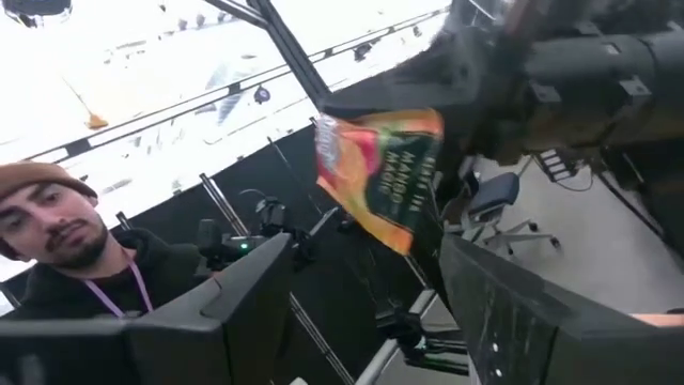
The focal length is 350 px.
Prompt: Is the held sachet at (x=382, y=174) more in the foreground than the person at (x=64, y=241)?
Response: yes

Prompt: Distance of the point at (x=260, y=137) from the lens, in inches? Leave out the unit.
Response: 98.4

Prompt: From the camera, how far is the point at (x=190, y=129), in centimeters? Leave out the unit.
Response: 229.8

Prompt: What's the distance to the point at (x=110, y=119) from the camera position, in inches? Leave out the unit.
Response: 78.0

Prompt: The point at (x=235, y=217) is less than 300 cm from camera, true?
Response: yes

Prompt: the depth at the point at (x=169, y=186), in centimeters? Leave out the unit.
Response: 210.6

